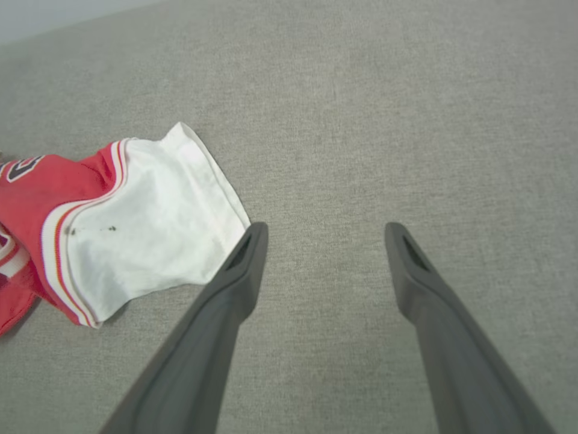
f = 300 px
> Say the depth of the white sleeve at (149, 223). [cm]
Depth: 20.5 centimetres.
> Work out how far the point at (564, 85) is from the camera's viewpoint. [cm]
Its depth is about 19.0 centimetres.
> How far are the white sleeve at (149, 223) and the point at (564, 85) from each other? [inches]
Estimated: 12.3 inches.
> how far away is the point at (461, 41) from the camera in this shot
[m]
That's 0.227 metres.
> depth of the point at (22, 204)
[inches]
Estimated at 7.9 inches.
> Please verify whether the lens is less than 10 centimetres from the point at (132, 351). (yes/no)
no
